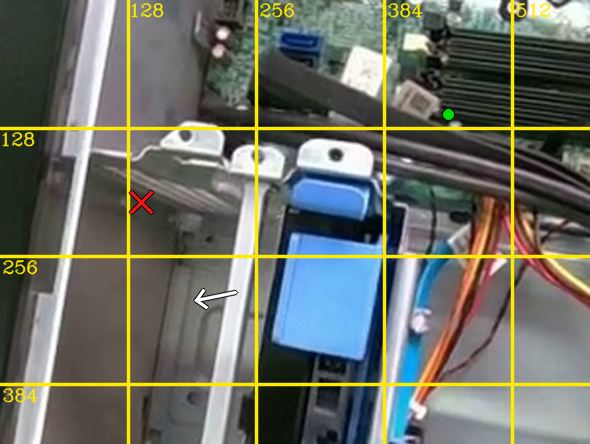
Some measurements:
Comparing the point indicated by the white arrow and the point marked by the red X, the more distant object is the point indicated by the white arrow.
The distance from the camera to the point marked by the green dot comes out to 0.31 m.
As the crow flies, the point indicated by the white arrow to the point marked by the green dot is 0.13 m.
